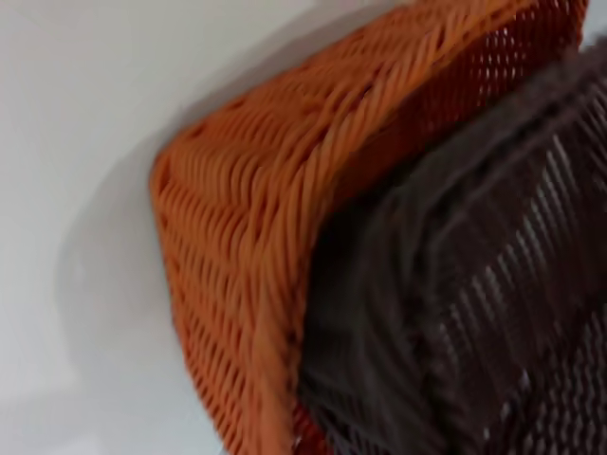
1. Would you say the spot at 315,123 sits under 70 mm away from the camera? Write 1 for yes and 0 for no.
0
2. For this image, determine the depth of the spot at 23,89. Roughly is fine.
171 mm
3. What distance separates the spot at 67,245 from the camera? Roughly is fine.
207 mm
